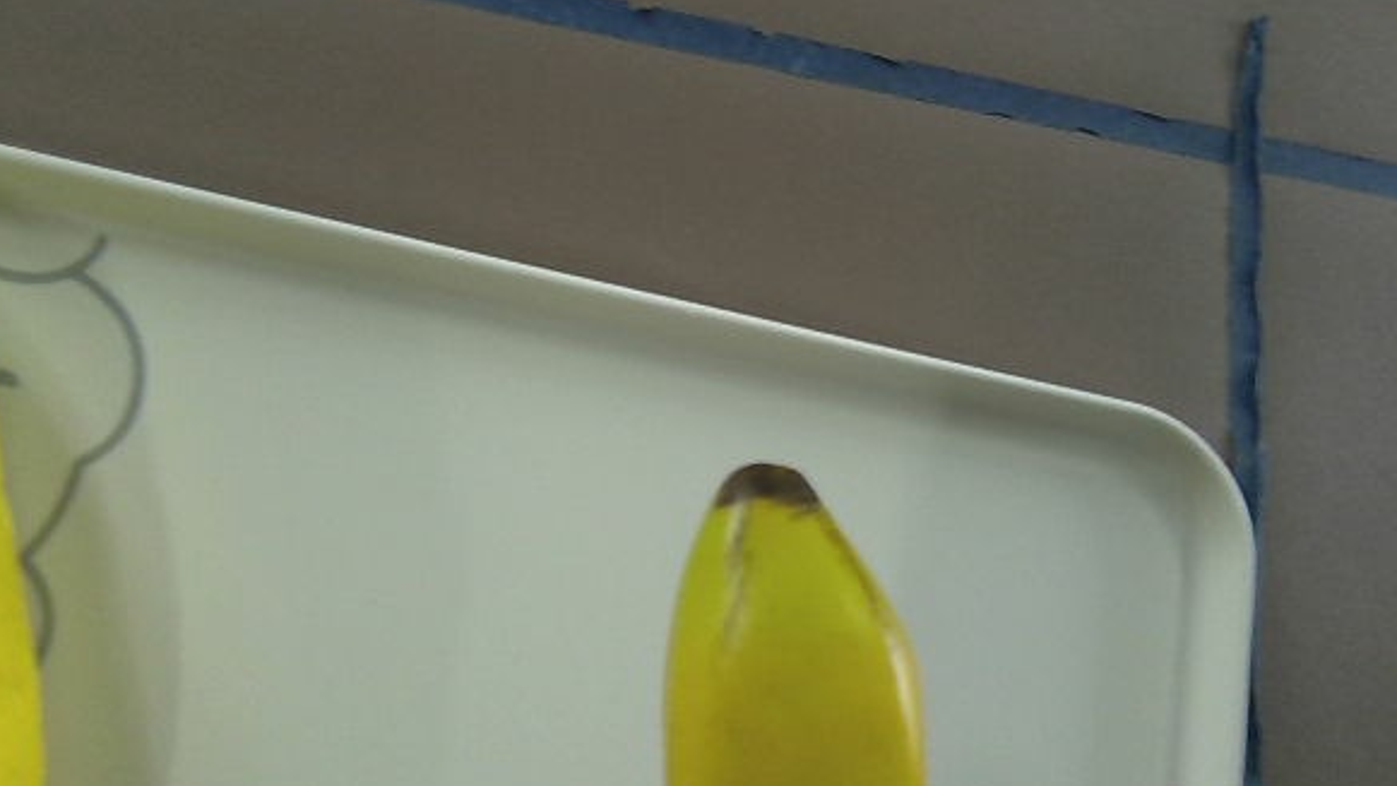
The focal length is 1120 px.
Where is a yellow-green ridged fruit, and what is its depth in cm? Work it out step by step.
Location: (792, 671)
Endpoints: (668, 702), (918, 698)
Size in pixels = sqrt((918 - 668)^2 + (702 - 698)^2) = 250 px
Actual size: about 3.4 cm
Distance from the camera = focal length * actual size / size in pixels = 1120 * 3.4 / 250 = 15.2 cm
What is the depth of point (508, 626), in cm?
23.9
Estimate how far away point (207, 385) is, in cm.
23.2
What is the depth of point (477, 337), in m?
0.25
